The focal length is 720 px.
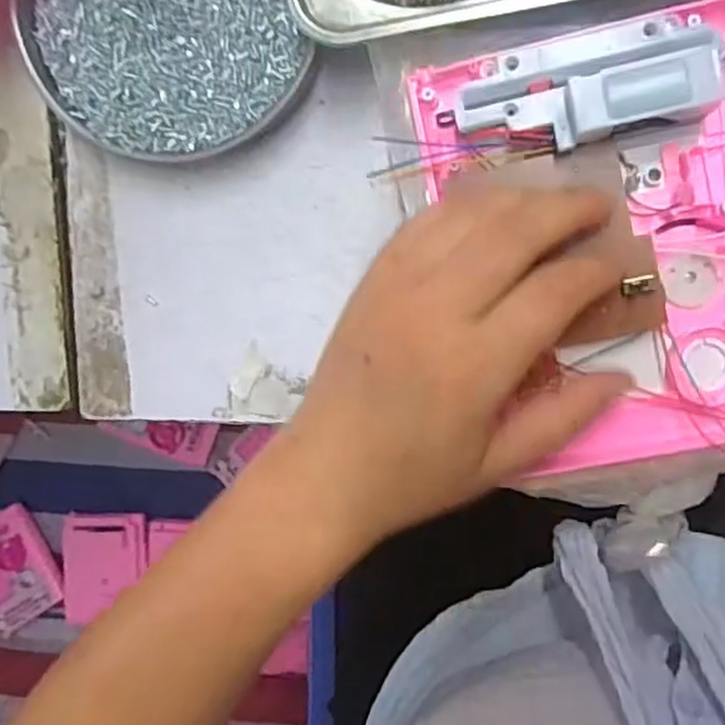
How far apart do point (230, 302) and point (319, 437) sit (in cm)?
11.0

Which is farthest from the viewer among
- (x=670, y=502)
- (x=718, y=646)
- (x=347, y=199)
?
(x=347, y=199)

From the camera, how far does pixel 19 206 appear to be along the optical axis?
357mm

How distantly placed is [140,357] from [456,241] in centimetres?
18.8

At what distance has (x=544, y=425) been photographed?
0.256m

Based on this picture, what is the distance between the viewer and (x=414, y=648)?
0.398 m

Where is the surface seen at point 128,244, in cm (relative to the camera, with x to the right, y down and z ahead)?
(-10.9, -5.7, 35.6)

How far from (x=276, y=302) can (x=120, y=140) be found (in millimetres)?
95

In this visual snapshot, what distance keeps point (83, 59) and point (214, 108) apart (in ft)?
0.194

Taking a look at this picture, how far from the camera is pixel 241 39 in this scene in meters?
0.307

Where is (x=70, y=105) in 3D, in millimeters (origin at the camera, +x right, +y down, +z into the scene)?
(-125, -113, 327)

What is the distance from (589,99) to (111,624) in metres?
0.275

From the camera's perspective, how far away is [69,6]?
1.028ft

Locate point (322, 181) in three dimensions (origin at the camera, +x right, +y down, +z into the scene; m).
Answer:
(-0.017, -0.083, 0.331)

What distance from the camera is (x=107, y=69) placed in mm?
317

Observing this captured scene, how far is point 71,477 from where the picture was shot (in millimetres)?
1161

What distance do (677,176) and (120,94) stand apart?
23.5 centimetres

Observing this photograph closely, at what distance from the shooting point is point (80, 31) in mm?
317

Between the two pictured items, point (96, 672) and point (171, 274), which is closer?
point (96, 672)

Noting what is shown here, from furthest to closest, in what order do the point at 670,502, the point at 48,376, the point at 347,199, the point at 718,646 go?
the point at 48,376, the point at 347,199, the point at 670,502, the point at 718,646

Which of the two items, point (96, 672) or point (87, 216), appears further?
point (87, 216)

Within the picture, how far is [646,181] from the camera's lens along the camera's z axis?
267 millimetres
